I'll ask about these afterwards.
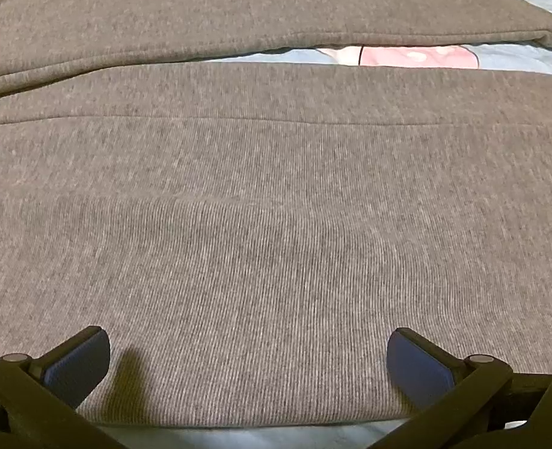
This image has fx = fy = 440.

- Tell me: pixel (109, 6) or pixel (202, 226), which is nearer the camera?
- pixel (202, 226)
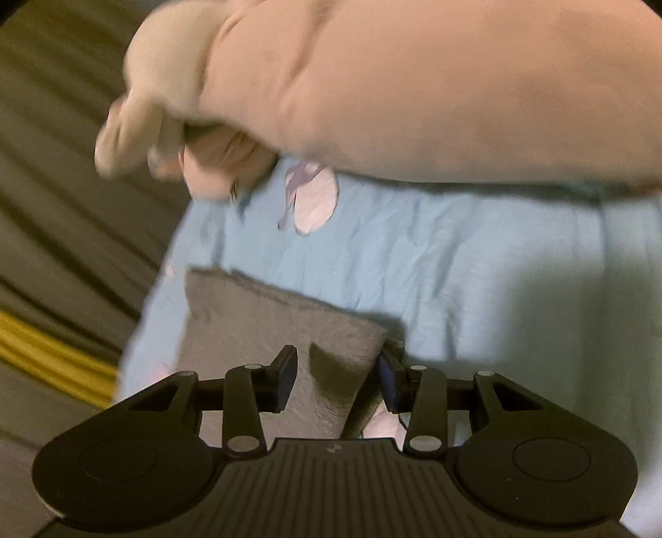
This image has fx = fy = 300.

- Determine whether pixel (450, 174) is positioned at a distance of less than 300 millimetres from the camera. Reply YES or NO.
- YES
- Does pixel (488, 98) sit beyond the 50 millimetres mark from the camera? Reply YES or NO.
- YES
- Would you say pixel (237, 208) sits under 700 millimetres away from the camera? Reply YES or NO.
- YES
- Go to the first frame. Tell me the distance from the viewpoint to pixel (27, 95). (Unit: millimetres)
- 285 millimetres
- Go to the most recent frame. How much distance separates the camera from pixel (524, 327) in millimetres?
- 122 millimetres
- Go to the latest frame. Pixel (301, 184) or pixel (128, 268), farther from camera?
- pixel (128, 268)
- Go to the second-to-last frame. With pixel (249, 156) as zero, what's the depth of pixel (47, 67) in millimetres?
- 48 millimetres
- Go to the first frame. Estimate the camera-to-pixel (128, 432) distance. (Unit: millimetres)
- 154 millimetres
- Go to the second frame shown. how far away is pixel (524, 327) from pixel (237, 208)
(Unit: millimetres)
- 367 millimetres
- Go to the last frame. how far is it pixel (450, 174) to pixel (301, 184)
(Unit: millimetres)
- 185 millimetres
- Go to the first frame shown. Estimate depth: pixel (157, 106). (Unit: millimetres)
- 274 millimetres
